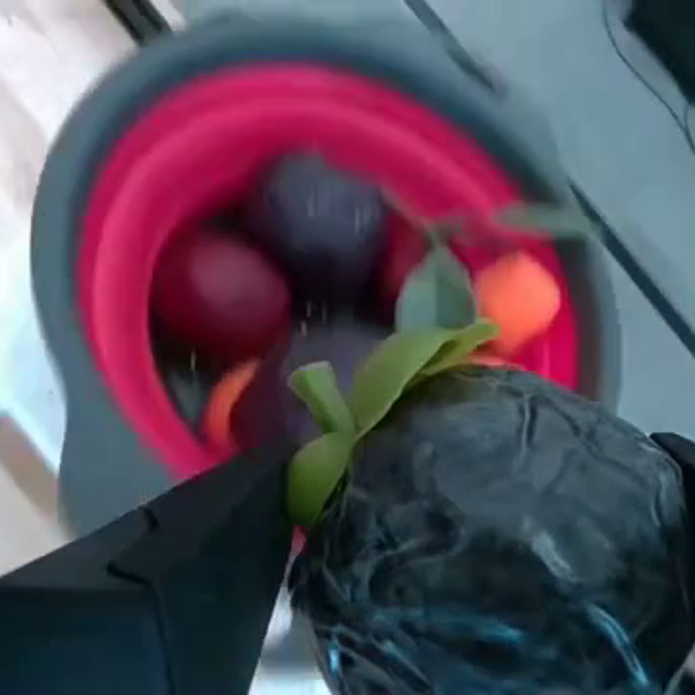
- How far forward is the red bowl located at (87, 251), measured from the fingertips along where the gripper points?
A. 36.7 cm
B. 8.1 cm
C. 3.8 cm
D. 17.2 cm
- B.
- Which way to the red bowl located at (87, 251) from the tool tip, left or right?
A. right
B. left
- B.
